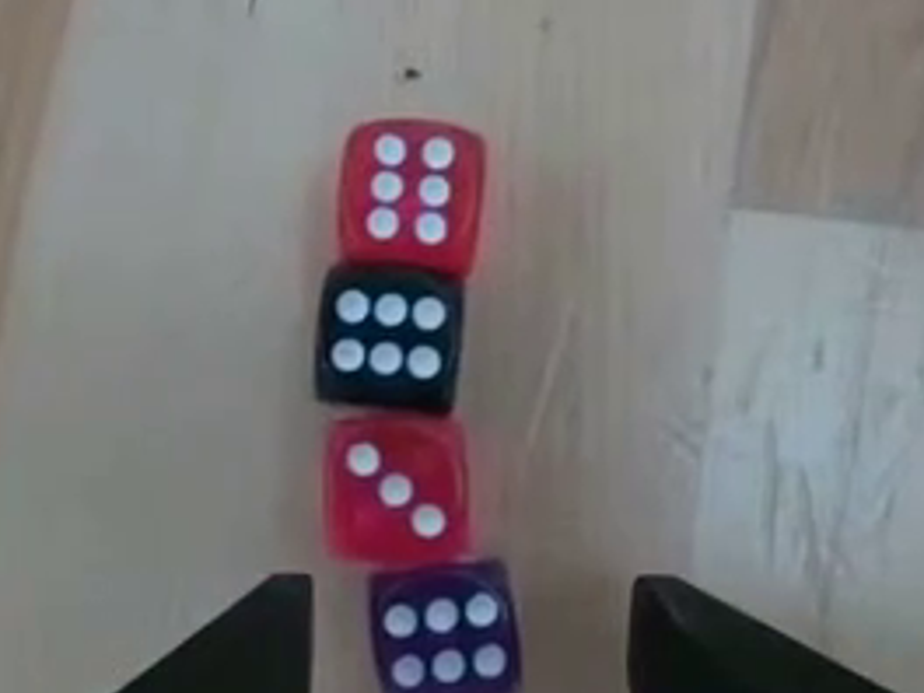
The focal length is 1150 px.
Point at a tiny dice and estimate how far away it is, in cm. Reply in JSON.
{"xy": [414, 159], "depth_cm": 10.9}
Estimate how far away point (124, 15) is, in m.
0.12
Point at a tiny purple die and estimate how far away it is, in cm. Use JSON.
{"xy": [446, 624], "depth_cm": 10.7}
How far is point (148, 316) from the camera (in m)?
0.12
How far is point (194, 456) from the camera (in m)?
0.12
